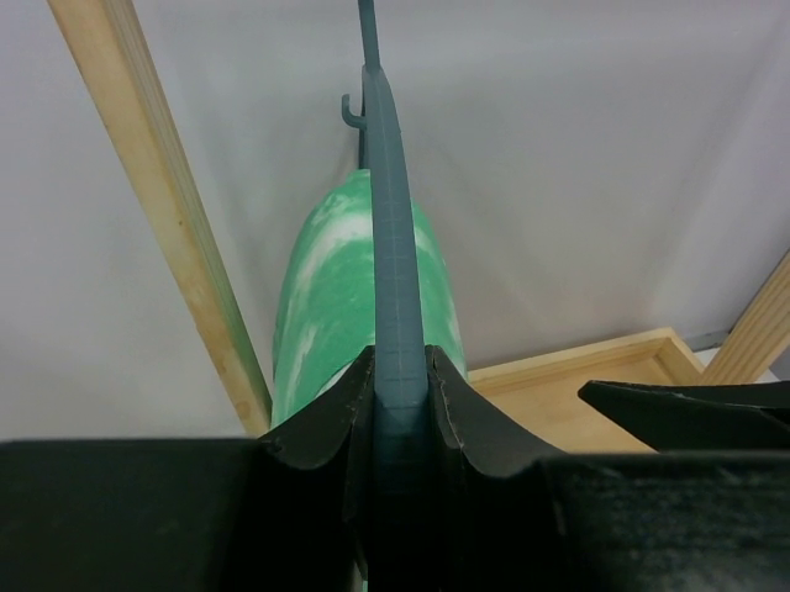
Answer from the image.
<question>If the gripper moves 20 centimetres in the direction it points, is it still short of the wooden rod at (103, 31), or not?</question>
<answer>no</answer>
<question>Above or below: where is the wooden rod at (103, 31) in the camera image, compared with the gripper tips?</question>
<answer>above</answer>
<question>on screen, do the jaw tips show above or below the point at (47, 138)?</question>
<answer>below</answer>
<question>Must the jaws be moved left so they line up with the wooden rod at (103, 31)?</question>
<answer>yes</answer>
